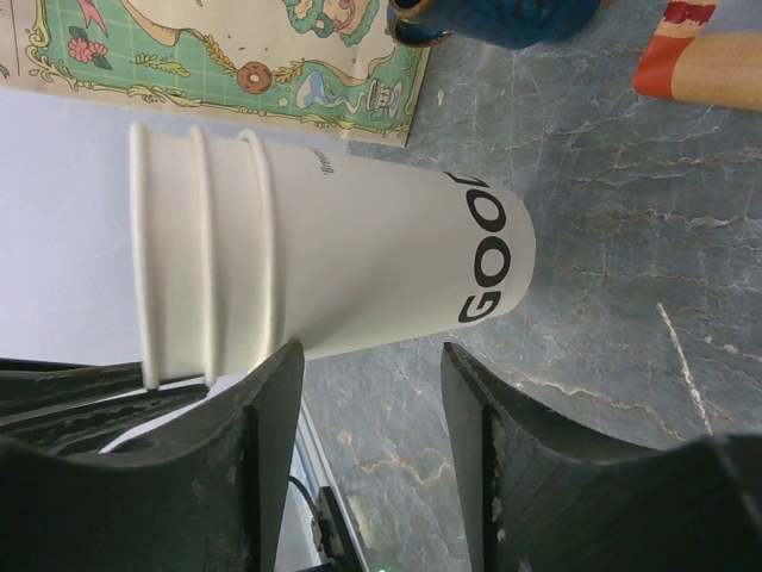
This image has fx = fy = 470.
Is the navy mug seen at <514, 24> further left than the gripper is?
nope

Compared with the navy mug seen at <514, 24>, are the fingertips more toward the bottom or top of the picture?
bottom

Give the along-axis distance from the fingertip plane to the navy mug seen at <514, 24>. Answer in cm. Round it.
13

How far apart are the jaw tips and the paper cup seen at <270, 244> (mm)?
47

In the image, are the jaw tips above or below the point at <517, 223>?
below

